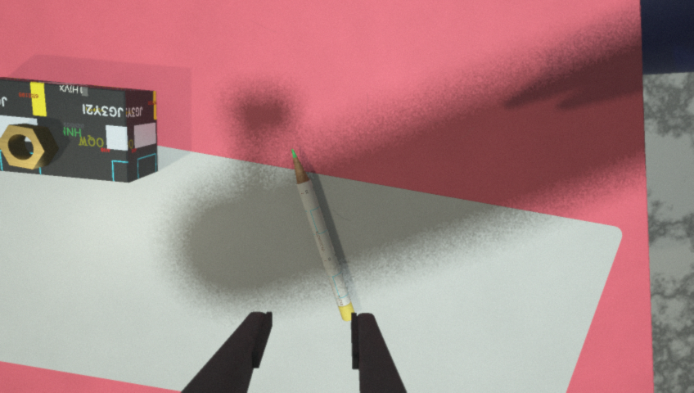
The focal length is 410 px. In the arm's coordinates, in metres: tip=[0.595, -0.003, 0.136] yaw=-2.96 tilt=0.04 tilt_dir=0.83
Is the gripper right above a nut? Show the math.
Nut: pixel (19, 149)
Spot straight below the gripper: (337, 192)
Gap right in the picture ~ -0.205 m
Gap up in the picture ~ 0.036 m
Picture right, in the arm's axes = (cos(yaw), sin(yaw)) = (cos(-2.96), sin(-2.96)) = (-0.984, -0.181)
Picture up, in the arm's axes = (-sin(yaw), cos(yaw)) = (0.181, -0.984)
Move = gap right * picture right + gap up * picture up = -0.205 * (-0.984, -0.181) + 0.036 * (0.181, -0.984) = (0.208, 0.002) m
New position = tip + move = (0.595, -0.003) + (0.208, 0.002) = (0.803, -0.001) m
Distance to move = sqrt(0.208**2 + 0.002**2) = 0.208 m
Lined up (within 0.02 m)? 0.208 >= 0.02, so no
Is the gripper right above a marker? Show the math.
Marker: pixel (322, 240)
Spot straight below the gripper: (337, 192)
Gap right in the picture ~ -0.010 m
Gap up in the picture ~ -0.035 m
Picture right, in the arm's axes = (cos(yaw), sin(yaw)) = (cos(-2.96), sin(-2.96)) = (-0.984, -0.181)
Picture up, in the arm's axes = (-sin(yaw), cos(yaw)) = (0.181, -0.984)
Move = gap right * picture right + gap up * picture up = -0.010 * (-0.984, -0.181) + (-0.035) * (0.181, -0.984) = (0.004, 0.036) m
New position = tip + move = (0.595, -0.003) + (0.004, 0.036) = (0.599, 0.033) m
Distance to move = sqrt(0.004**2 + 0.036**2) = 0.036 m
Lined up (within 0.02 m)? 0.036 >= 0.02, so no
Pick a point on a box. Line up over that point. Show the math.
Box: pixel (85, 128)
Spot straight below the gripper: (337, 192)
Gap right in the picture ~ -0.163 m
Gap up in the picture ~ 0.050 m
Picture right, in the arm's axes = (cos(yaw), sin(yaw)) = (cos(-2.96), sin(-2.96)) = (-0.984, -0.181)
Picture up, in the arm's axes = (-sin(yaw), cos(yaw)) = (0.181, -0.984)
Move = gap right * picture right + gap up * picture up = -0.163 * (-0.984, -0.181) + 0.050 * (0.181, -0.984) = (0.169, -0.020) m
New position = tip + move = (0.595, -0.003) + (0.169, -0.020) = (0.764, -0.023) m
Distance to move = sqrt(0.169**2 + (-0.020)**2) = 0.170 m
Lined up to begin with (within 0.02 m)? 0.170 >= 0.02, so no
